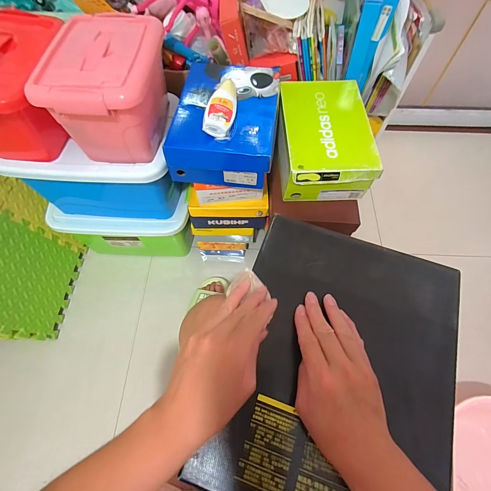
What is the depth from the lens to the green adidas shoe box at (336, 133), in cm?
67.9
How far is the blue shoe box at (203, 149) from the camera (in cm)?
62.0
